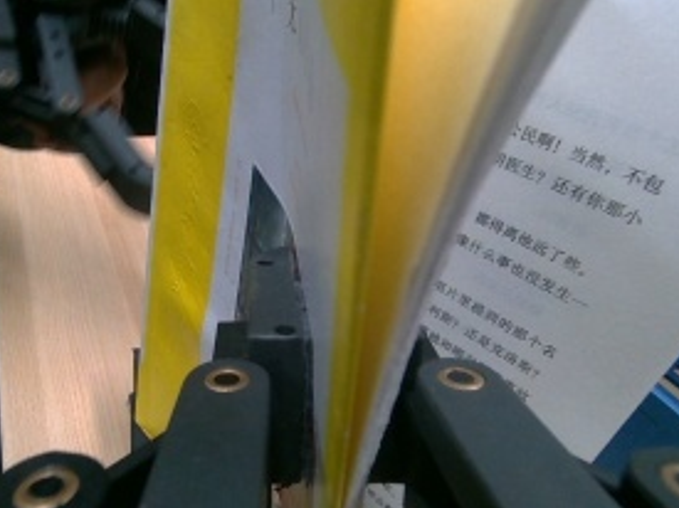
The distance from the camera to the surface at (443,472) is 6 cm.
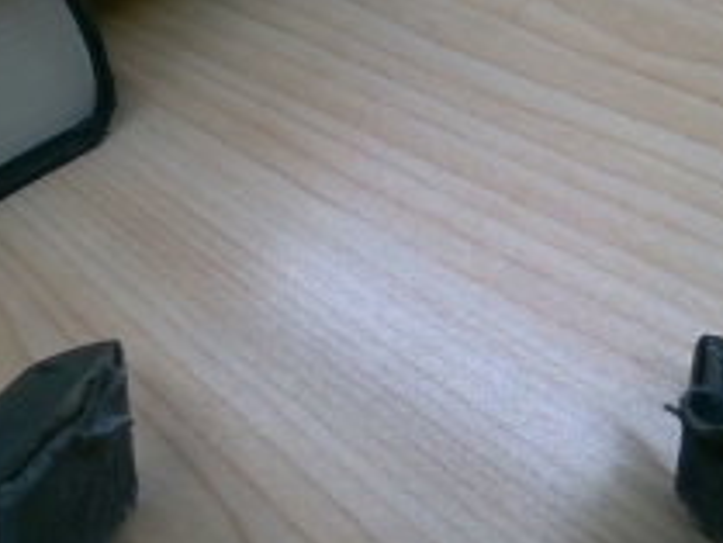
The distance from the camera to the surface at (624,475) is 10 cm.
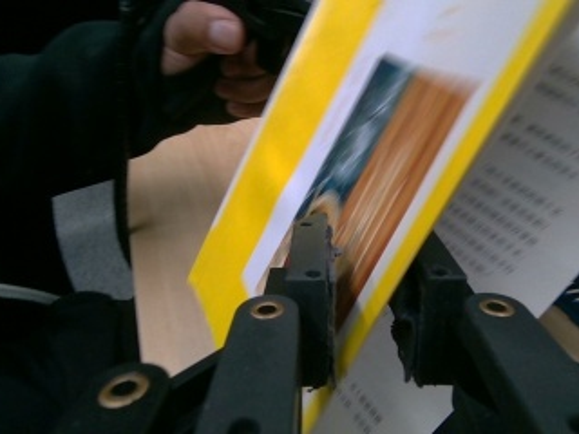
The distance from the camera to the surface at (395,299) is 9 cm.
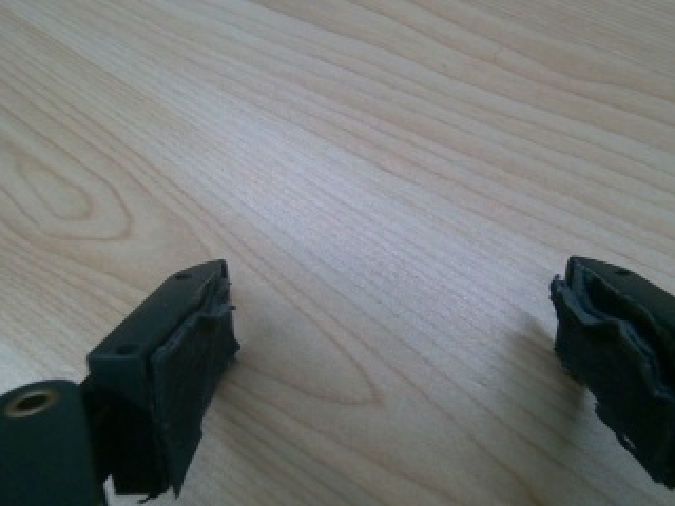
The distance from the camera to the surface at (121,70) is 15 cm.
